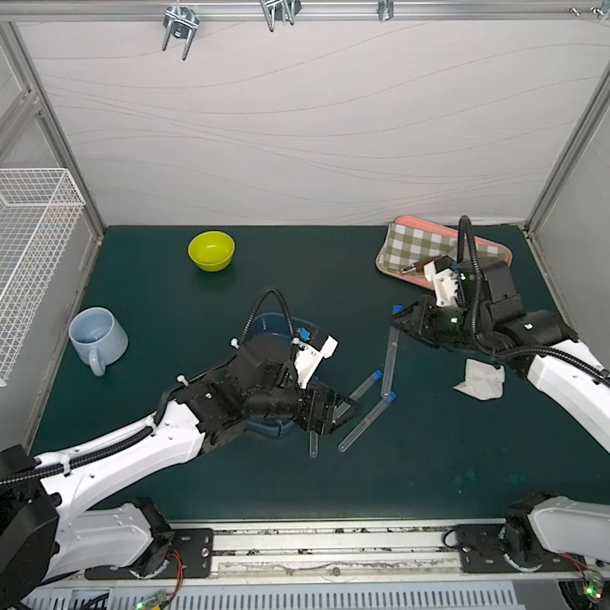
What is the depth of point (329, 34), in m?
0.88
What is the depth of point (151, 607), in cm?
69.4
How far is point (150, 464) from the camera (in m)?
0.51
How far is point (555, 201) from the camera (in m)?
1.18
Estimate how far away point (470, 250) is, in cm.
60.9
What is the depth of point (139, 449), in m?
0.50
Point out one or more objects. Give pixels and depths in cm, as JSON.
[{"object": "aluminium base rail", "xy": [242, 554], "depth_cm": 76.4}, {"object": "metal clamp hook", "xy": [278, 3], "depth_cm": 78.4}, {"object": "yellow-green plastic bowl", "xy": [210, 250], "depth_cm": 114.6}, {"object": "small metal ring hook", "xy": [385, 9], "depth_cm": 79.4}, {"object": "metal U-bolt hook", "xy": [180, 20], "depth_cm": 80.8}]
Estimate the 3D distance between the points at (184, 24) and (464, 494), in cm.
98.0
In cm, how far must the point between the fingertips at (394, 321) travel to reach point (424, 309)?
11.2
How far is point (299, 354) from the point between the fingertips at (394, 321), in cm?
19.8
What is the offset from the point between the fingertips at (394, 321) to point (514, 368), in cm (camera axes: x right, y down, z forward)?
10.4, 3.3, -22.8
